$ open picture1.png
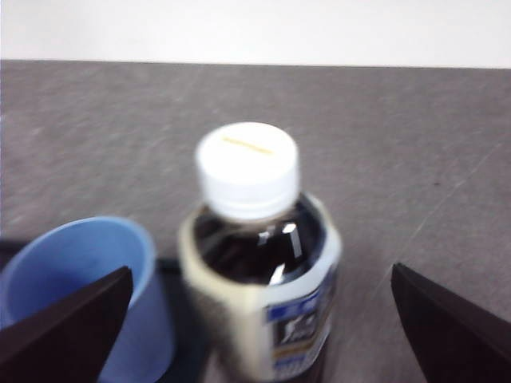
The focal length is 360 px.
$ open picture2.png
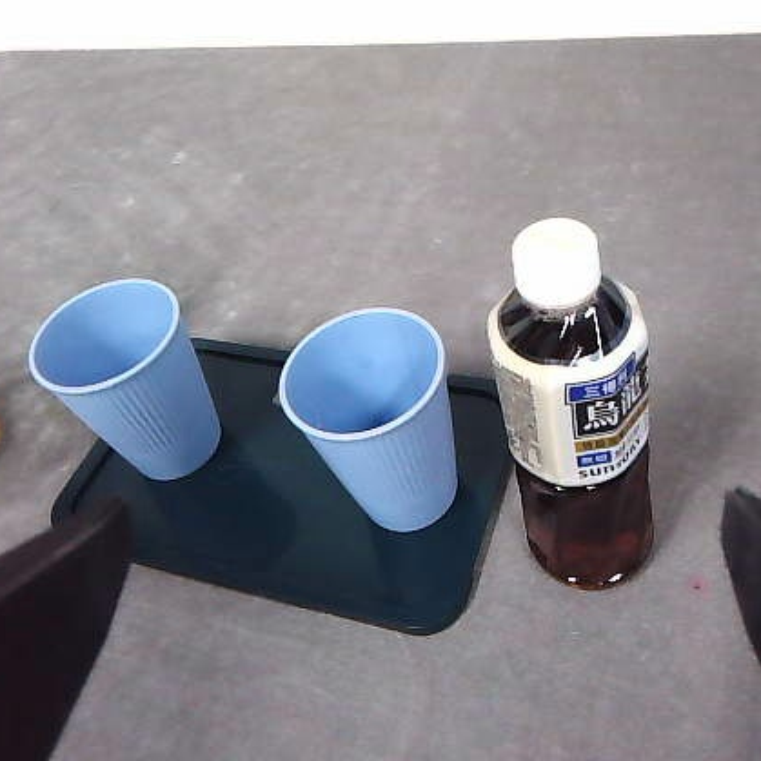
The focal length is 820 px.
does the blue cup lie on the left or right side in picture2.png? left
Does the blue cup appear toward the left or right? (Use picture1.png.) left
